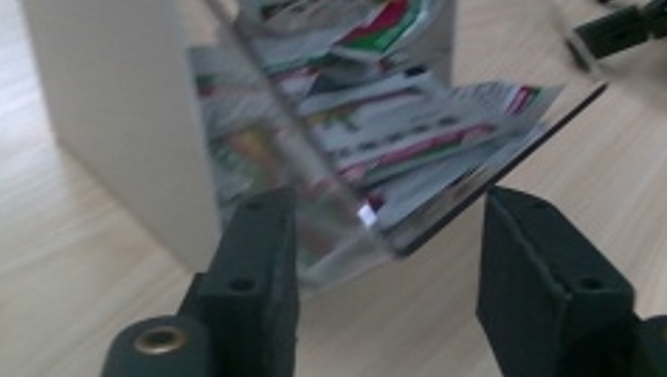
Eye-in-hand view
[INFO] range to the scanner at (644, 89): scanner not visible
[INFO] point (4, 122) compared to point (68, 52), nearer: point (68, 52)
